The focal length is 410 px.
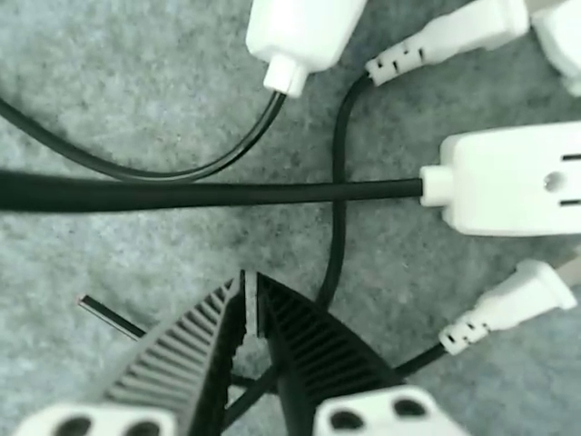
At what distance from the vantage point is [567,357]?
14.5cm

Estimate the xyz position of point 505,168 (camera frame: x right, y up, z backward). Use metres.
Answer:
(0.058, 0.013, -0.110)

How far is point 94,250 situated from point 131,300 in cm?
1.9

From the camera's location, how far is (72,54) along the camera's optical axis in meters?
0.117

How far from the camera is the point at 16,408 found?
136 millimetres

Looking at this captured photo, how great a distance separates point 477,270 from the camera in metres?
0.136

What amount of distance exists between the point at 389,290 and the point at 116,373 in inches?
3.41

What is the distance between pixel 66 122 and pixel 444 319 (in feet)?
0.440

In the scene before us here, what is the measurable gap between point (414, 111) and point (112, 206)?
0.096 meters

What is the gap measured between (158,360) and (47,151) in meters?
0.074

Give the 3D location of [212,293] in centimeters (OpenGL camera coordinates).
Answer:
(-2.0, -2.0, -11.1)

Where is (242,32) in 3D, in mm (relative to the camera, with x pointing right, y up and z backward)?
(-13, 54, -118)

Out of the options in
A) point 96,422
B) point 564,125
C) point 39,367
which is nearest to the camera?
point 96,422

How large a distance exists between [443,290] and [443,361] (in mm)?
26

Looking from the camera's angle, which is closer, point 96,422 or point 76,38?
point 96,422

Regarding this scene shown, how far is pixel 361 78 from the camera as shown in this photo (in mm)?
118

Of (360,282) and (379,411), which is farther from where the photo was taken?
(360,282)

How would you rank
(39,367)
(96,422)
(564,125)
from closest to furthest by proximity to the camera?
(96,422), (564,125), (39,367)

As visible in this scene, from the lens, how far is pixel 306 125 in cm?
12.4

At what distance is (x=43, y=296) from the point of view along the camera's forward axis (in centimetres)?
12.9

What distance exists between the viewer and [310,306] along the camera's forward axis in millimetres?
108

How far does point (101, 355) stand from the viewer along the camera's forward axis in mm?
134

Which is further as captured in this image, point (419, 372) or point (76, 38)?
point (419, 372)
